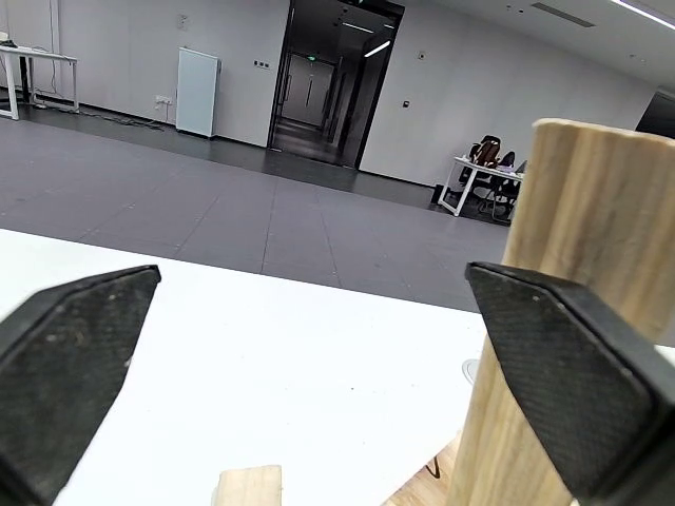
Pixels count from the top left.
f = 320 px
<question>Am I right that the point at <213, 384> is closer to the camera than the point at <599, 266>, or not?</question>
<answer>No</answer>
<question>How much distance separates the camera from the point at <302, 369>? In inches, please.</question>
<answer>11.2in</answer>
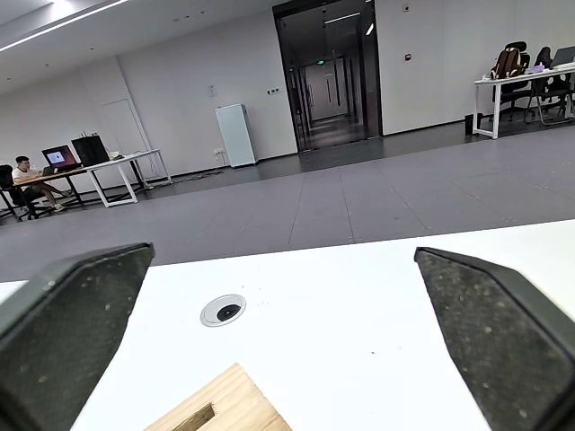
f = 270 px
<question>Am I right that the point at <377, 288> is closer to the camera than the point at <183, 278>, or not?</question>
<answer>Yes</answer>
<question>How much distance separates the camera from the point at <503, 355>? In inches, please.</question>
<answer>2.3in</answer>
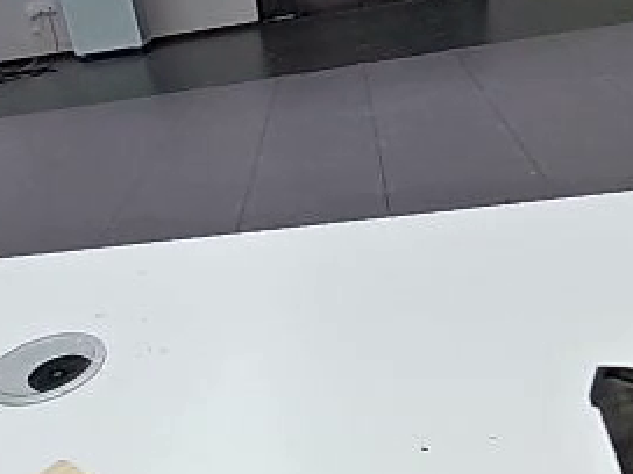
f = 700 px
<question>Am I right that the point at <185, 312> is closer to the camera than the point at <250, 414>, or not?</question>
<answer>No</answer>
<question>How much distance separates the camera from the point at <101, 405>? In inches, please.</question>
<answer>11.5in</answer>
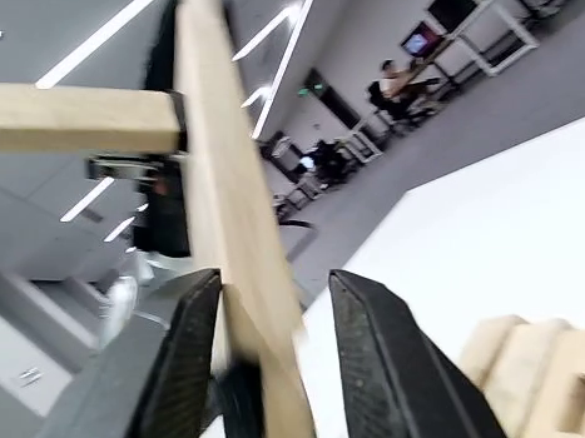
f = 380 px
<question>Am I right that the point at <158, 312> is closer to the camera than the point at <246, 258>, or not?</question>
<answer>Yes</answer>
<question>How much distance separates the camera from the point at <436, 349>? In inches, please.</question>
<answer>2.6in</answer>
